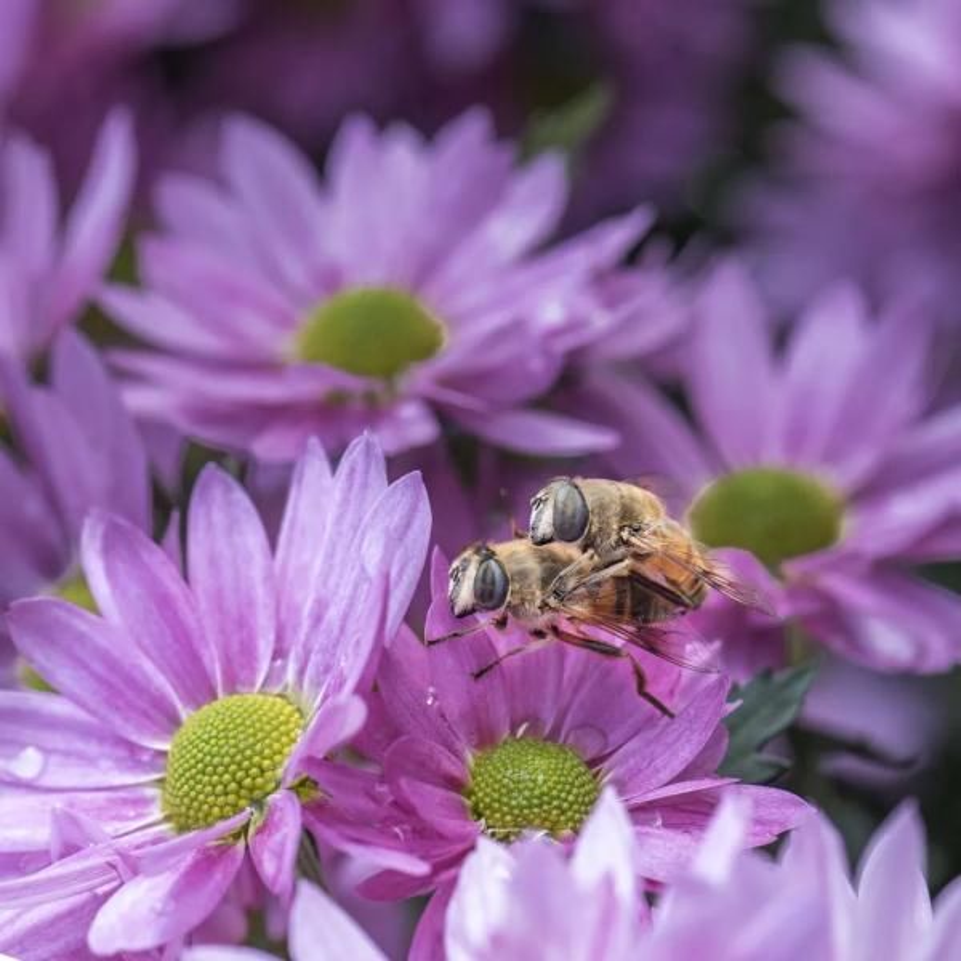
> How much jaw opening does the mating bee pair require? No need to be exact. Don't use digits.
one centimetre
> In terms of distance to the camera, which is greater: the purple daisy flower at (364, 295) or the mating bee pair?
the purple daisy flower
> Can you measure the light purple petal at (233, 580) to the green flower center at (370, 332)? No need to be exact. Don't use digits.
four centimetres
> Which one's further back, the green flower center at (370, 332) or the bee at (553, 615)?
the green flower center
